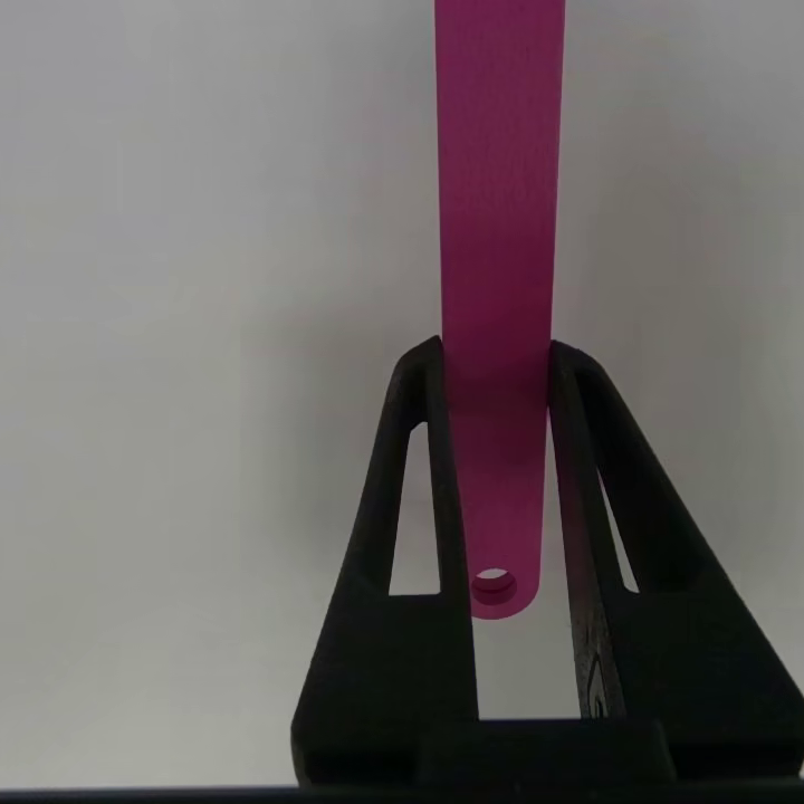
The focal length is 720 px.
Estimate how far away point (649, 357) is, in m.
0.16
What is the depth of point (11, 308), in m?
0.18
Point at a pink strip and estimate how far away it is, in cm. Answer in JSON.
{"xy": [496, 35], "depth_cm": 10.3}
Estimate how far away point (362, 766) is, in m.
0.07
